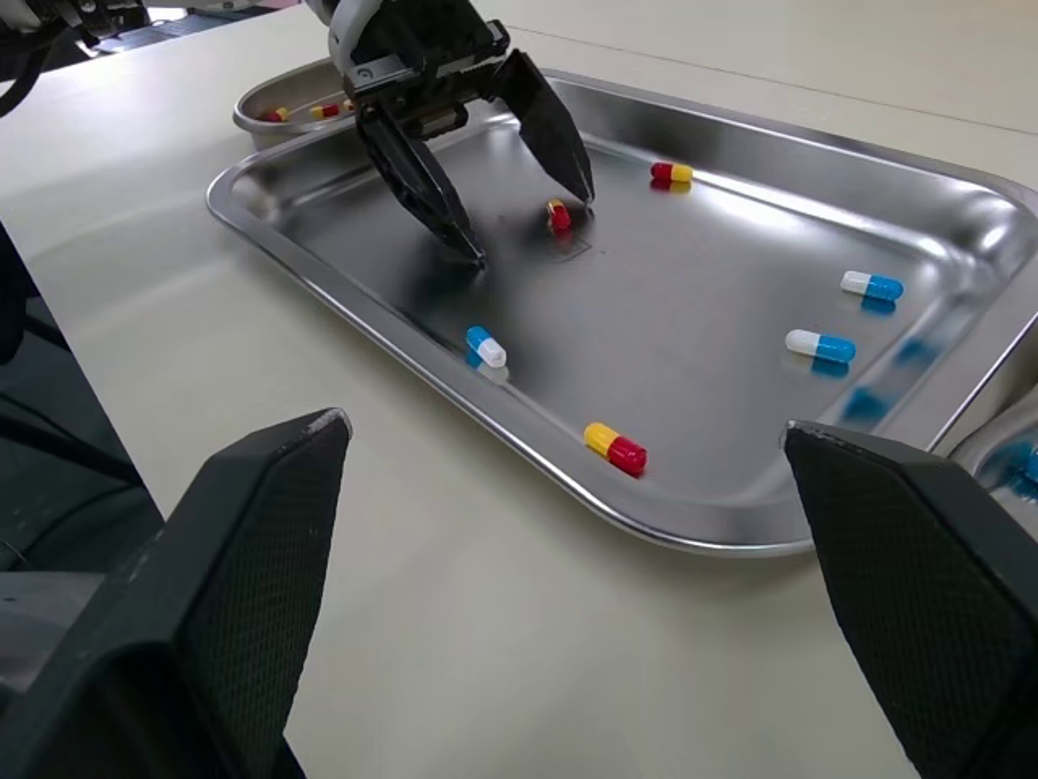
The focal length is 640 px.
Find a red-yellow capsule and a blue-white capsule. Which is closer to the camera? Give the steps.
Red-yellow capsule: at (604, 438), depth ~ 18.2 cm
Blue-white capsule: at (870, 284), depth ~ 22.3 cm
Comparison: 18.2 < 22.3
Closer: red-yellow capsule
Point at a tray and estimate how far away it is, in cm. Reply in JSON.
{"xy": [643, 323], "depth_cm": 22.9}
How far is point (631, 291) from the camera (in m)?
0.244
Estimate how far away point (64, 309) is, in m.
0.278
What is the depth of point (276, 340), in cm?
24.5
